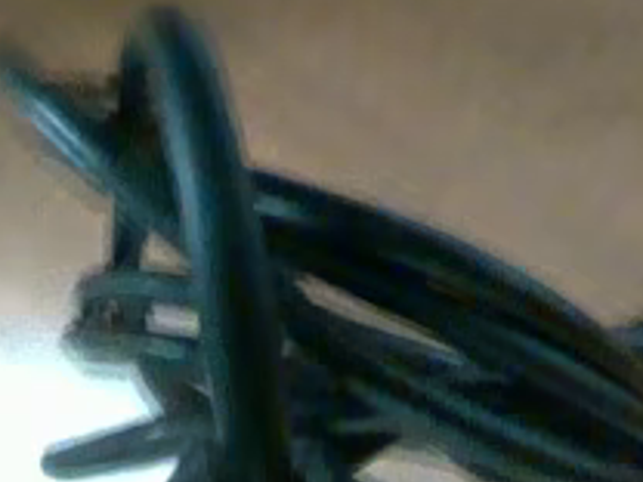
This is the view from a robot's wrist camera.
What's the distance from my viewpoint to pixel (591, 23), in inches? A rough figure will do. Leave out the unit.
19
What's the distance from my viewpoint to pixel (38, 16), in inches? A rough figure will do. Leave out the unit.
28
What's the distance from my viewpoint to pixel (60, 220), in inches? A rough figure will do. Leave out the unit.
25
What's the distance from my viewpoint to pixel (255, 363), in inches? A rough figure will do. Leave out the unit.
4
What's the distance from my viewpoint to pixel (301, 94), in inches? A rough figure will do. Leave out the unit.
22
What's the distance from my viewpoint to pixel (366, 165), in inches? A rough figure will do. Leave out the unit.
21
